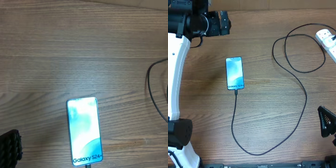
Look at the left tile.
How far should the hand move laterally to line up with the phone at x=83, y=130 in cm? 2.5 cm left.
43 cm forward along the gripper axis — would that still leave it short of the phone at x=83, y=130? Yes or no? No.
